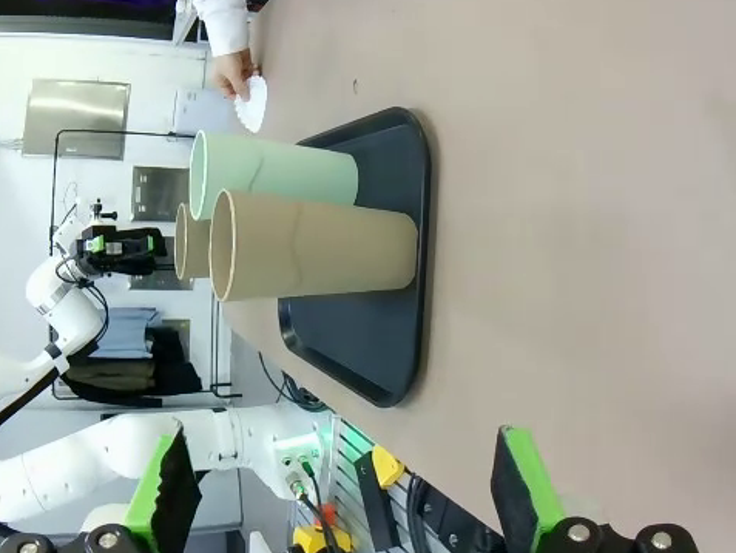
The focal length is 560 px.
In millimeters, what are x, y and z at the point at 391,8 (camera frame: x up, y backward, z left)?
(260, -504, -25)

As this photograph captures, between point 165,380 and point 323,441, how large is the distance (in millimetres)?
3434

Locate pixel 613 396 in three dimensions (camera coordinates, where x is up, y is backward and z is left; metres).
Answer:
(-0.064, -0.283, -0.135)

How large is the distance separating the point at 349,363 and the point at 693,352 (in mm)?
377

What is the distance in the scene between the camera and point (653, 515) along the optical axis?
250mm

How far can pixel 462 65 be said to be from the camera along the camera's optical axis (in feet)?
1.336

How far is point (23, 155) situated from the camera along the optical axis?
3561mm

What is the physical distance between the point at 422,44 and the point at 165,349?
400.6cm

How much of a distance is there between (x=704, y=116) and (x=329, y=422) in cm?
81.8

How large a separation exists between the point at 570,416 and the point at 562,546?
0.751 feet

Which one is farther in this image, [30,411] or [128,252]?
[30,411]

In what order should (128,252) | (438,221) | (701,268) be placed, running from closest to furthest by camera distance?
(701,268)
(438,221)
(128,252)

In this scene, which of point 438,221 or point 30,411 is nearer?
point 438,221

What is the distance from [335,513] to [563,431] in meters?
0.708

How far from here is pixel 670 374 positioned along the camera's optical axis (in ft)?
0.824

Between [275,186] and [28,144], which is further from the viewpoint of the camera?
[28,144]

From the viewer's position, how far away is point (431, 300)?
1.459ft

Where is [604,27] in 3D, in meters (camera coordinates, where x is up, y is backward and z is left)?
(0.145, -0.285, -0.139)

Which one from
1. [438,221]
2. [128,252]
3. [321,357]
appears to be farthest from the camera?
[128,252]

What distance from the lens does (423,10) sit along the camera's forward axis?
454mm

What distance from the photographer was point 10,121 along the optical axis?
11.505ft

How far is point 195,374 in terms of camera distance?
413.7 centimetres

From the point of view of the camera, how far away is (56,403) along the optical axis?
3.758 metres
